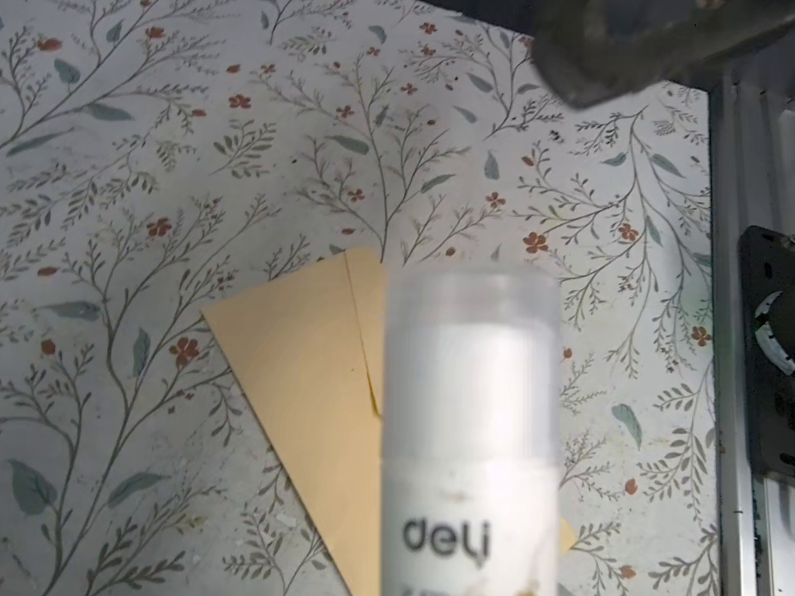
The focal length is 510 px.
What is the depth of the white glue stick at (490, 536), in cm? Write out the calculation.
Real size ≈ 2.2 cm
Edges: (383, 535), (557, 538)
Size in pixels = sqrt((557 - 383)^2 + (538 - 535)^2) = 174 px
Distance = focal length * real size / size in pixels = 510 * 2.2 / 174 = 6.4 cm
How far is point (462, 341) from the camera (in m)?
0.062
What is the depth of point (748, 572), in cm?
27.7
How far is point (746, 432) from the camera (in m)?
0.321
